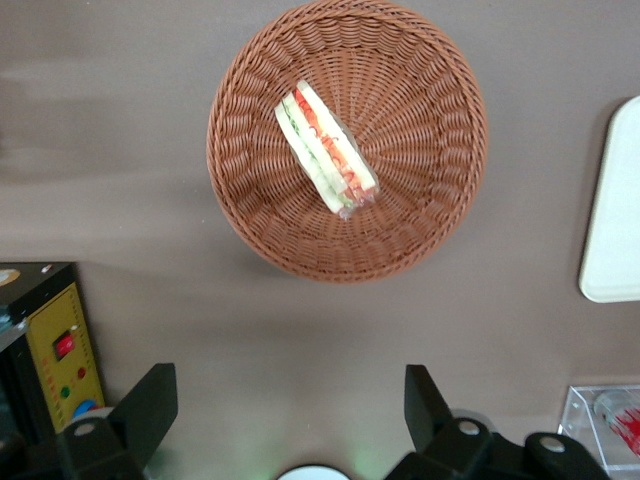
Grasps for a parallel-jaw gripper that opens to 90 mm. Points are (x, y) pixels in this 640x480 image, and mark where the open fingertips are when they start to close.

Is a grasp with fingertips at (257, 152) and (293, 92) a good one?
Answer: No

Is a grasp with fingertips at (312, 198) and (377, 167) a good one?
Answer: Yes

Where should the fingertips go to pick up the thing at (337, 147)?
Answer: [[313, 205], [376, 151]]

